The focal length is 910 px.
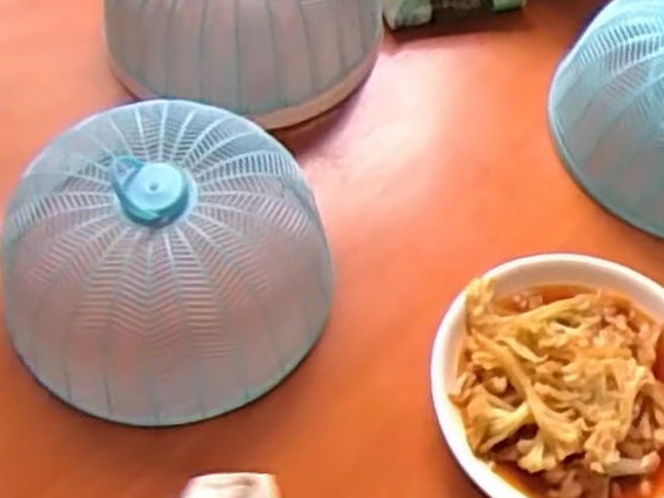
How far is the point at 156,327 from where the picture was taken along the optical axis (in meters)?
0.597

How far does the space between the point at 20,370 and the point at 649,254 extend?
491 mm

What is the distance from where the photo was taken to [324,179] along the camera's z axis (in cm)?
75.0

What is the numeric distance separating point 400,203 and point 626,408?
0.809ft

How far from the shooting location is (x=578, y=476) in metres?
0.587

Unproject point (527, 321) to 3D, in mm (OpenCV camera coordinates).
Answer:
(136, 50, 634)

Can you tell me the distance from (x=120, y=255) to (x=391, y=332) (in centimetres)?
21.0

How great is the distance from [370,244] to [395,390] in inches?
5.16

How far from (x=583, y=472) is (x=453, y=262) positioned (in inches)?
7.93

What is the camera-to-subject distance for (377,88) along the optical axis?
0.807 metres

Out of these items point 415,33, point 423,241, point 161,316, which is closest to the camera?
point 161,316

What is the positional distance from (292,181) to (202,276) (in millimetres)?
105

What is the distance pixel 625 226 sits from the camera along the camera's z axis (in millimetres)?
749

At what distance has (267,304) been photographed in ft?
1.966

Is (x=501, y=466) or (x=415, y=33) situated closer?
(x=501, y=466)

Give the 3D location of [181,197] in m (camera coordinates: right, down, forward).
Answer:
(-0.100, -0.034, 0.604)

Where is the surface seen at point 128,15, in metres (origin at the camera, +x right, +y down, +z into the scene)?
(-0.169, -0.194, 0.757)

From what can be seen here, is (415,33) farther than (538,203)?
Yes

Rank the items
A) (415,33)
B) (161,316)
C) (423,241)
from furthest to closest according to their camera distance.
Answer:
1. (415,33)
2. (423,241)
3. (161,316)

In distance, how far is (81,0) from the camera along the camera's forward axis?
1857 mm

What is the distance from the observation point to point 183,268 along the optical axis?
58.8 centimetres

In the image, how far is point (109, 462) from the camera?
0.613m

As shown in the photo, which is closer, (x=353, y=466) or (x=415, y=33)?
(x=353, y=466)
